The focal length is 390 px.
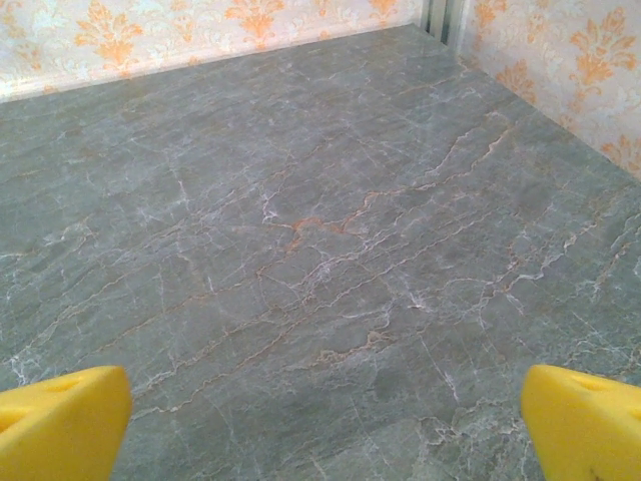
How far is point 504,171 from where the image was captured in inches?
9.97

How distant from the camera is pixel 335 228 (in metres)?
0.23

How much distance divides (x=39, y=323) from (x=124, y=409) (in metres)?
0.14

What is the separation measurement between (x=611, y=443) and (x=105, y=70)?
0.47 meters

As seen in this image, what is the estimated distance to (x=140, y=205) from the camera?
0.823 ft

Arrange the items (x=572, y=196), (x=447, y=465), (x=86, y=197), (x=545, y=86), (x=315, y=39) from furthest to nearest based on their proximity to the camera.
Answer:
(x=315, y=39)
(x=545, y=86)
(x=86, y=197)
(x=572, y=196)
(x=447, y=465)

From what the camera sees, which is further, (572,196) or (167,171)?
(167,171)

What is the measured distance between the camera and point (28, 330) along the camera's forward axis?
192 mm

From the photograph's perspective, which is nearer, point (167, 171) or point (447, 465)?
point (447, 465)

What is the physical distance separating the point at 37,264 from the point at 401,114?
0.27 m

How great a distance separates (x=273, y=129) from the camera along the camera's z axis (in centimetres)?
30.3

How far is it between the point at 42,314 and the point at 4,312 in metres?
0.02

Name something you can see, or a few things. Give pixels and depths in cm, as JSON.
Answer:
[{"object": "patterned wall", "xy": [150, 30], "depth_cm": 37.8}, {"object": "grey veined bench", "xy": [300, 220], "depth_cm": 23.3}]

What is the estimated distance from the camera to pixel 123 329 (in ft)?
0.62

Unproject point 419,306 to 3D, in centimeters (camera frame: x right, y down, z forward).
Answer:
(4.6, 3.3, 18.9)

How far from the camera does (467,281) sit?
0.20m

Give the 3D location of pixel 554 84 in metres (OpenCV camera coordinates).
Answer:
(0.202, -0.134, 0.340)

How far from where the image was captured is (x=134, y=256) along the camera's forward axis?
22.1cm
